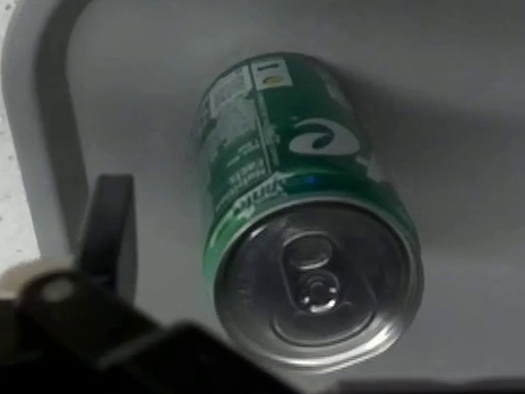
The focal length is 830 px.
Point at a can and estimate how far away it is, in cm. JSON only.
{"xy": [312, 248], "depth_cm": 20.6}
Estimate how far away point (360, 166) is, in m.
0.22
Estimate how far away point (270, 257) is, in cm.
20.7
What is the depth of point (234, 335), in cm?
21.5
